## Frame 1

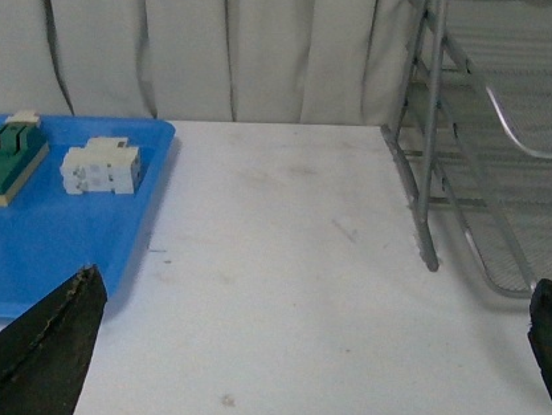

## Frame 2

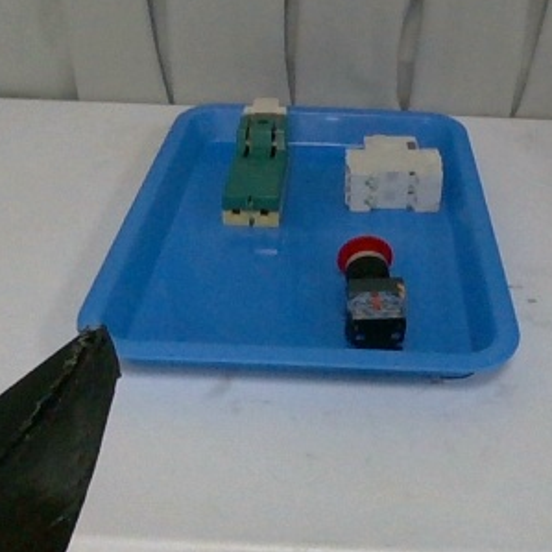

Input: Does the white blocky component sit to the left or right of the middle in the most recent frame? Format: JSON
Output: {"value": "right"}
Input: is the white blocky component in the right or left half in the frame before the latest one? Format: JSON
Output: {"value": "left"}
